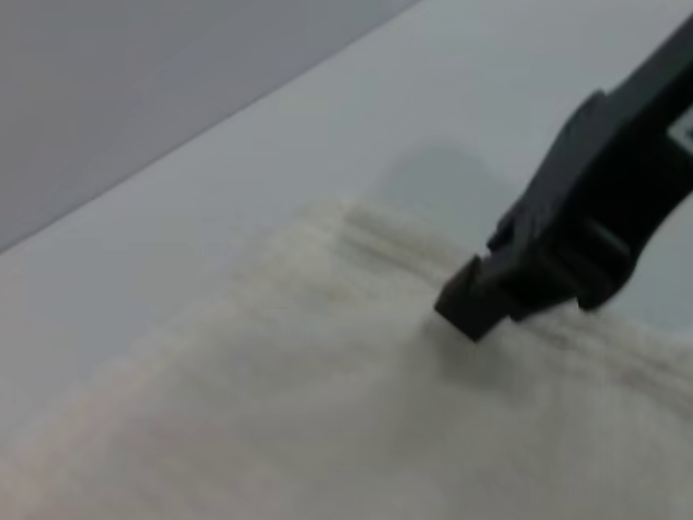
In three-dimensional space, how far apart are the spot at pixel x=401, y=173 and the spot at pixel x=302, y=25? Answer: Approx. 9.9 centimetres.
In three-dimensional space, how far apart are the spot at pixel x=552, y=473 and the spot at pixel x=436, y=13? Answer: Approx. 31.0 centimetres.
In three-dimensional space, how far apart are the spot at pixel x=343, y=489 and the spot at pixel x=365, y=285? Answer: Approx. 9.2 centimetres.
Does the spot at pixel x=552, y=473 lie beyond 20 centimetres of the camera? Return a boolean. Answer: True
